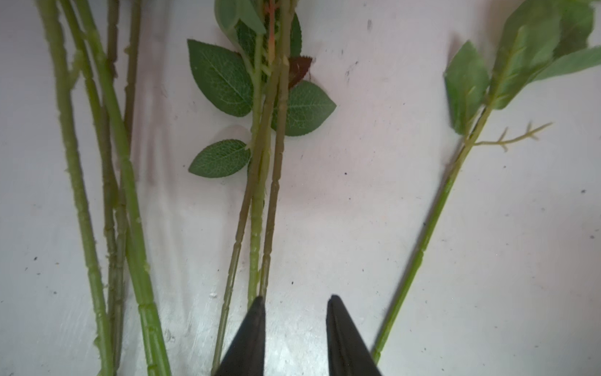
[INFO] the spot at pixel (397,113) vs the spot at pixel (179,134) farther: the spot at pixel (397,113)
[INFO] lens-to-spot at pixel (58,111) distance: 127 mm
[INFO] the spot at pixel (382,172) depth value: 162 mm
